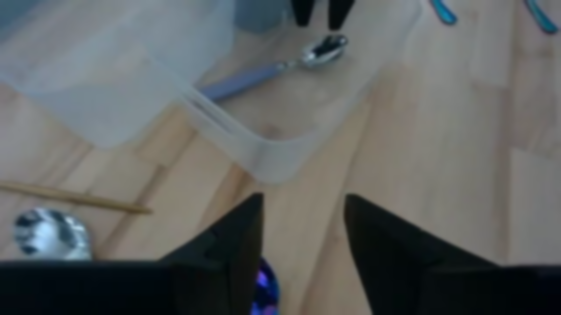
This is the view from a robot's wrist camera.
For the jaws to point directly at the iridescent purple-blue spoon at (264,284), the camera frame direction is down.
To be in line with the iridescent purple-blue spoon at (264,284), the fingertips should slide 0.9in to the left.
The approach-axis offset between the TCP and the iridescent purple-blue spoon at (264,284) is 1.8in.
